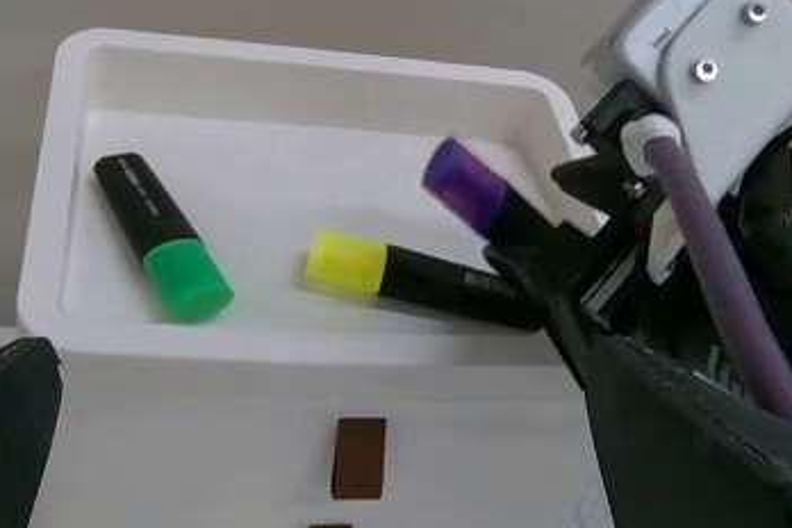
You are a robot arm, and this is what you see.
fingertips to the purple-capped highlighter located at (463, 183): 21 cm
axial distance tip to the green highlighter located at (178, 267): 14 cm
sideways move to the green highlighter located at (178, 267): left: 6 cm
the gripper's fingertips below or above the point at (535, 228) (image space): below
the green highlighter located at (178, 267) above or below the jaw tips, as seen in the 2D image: above
